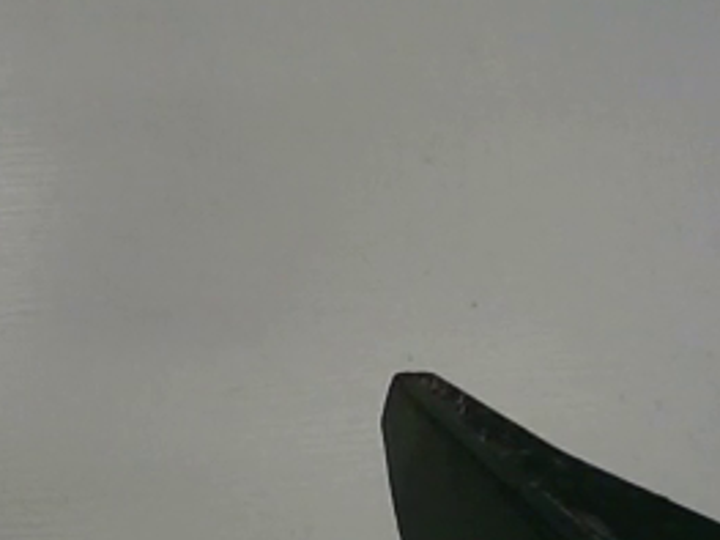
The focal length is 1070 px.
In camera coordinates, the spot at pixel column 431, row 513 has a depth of 0.134 m.
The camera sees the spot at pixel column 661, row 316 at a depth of 0.506 m.
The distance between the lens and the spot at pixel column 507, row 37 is 0.517 m.
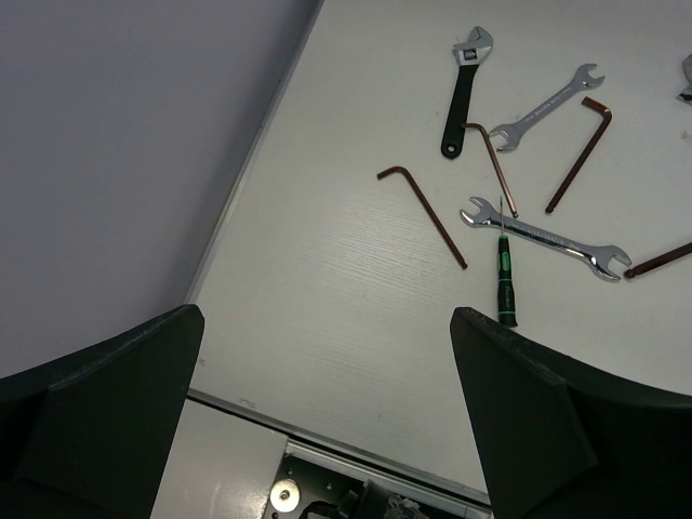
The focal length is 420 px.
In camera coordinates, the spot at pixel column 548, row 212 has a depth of 0.464 m.
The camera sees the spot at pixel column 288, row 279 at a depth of 0.465 m.
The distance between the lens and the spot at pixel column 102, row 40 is 0.296 m.
